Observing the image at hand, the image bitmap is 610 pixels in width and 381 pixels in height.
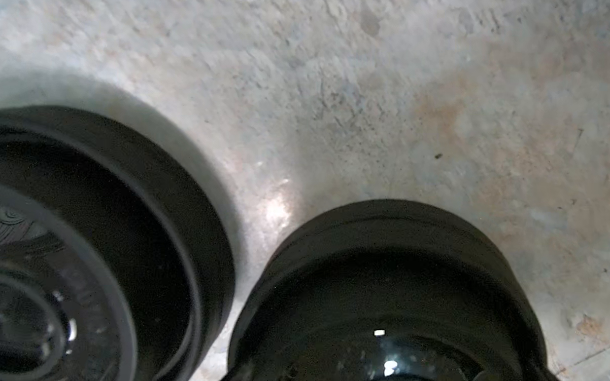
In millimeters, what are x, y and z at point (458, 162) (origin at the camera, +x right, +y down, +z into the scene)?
(43, -7, 89)

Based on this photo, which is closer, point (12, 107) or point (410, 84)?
point (410, 84)

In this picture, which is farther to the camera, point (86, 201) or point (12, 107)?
point (12, 107)

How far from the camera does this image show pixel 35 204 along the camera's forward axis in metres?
0.088

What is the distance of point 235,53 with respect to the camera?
0.095 m

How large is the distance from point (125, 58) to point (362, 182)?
2.70 inches

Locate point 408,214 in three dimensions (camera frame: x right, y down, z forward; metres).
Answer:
(0.028, 0.006, 0.089)

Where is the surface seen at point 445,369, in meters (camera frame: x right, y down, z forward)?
(0.031, 0.037, 0.070)

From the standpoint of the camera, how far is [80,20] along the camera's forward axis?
10.2cm

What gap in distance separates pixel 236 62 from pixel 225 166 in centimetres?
2.7

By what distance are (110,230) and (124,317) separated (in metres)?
0.019

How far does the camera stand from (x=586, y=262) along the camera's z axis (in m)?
0.088

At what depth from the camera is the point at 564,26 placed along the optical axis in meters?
0.072

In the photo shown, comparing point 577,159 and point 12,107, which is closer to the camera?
point 577,159

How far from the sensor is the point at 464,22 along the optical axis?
0.255 ft

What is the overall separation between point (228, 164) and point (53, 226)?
3.8 centimetres

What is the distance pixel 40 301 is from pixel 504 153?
4.63 inches

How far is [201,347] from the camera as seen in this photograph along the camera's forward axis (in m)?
0.107

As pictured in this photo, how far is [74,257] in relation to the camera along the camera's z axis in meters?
0.091

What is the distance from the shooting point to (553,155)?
0.267 feet

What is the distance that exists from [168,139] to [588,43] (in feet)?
0.373
